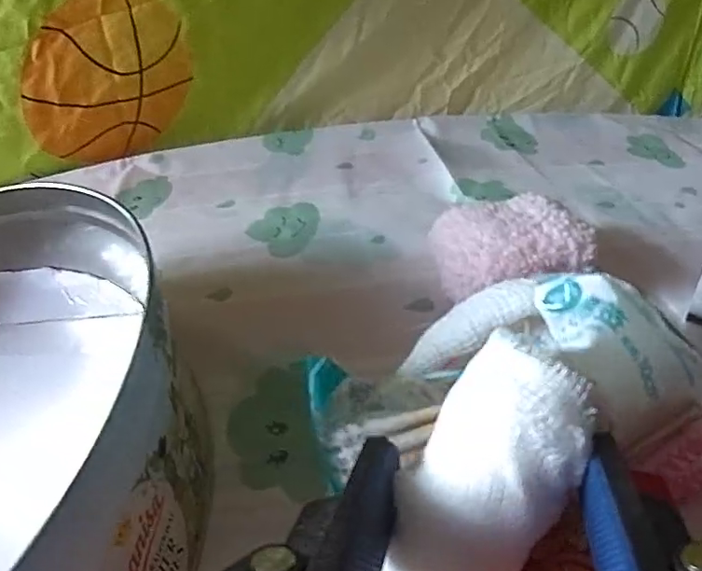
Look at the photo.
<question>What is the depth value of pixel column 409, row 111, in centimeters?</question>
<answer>48.0 cm</answer>
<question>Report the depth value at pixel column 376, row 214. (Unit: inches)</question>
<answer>13.4 in</answer>
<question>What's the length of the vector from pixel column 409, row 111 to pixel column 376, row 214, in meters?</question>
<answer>0.180 m</answer>
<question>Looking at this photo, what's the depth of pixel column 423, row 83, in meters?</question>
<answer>0.465 m</answer>
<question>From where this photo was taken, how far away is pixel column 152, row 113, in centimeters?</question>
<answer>42.7 cm</answer>
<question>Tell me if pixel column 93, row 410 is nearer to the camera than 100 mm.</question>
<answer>No</answer>
